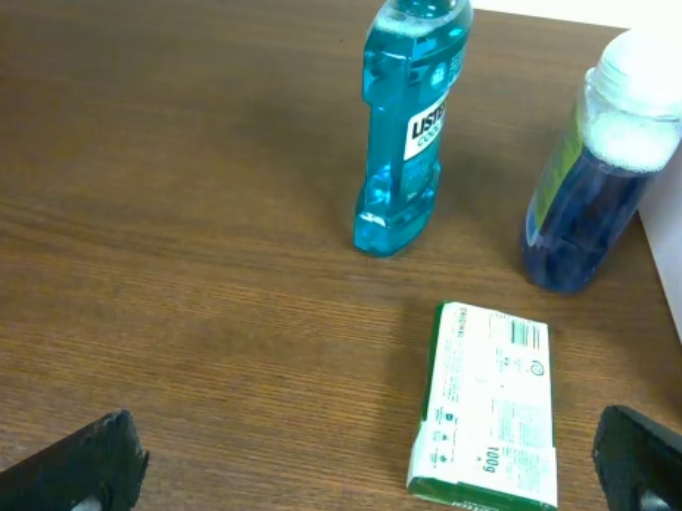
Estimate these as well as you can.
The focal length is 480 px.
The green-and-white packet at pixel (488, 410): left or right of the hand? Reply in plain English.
The green-and-white packet at pixel (488, 410)? right.
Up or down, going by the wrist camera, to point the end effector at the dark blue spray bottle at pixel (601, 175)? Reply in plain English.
Shift up, then it points at the dark blue spray bottle at pixel (601, 175).
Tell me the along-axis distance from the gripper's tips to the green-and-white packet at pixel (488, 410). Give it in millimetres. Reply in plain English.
85 millimetres forward.
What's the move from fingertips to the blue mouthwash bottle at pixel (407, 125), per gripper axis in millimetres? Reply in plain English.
Go 15 millimetres to the right, 33 millimetres up and 157 millimetres forward.
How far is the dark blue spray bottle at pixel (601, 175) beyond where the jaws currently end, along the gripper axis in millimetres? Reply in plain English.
Around 144 millimetres to go.
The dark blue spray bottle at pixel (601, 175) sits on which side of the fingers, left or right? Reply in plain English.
Going by the photo, right.
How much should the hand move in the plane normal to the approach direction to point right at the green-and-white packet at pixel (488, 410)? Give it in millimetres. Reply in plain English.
The alignment correction needed for the green-and-white packet at pixel (488, 410) in the gripper's frame is 49 millimetres to the right and 73 millimetres down.
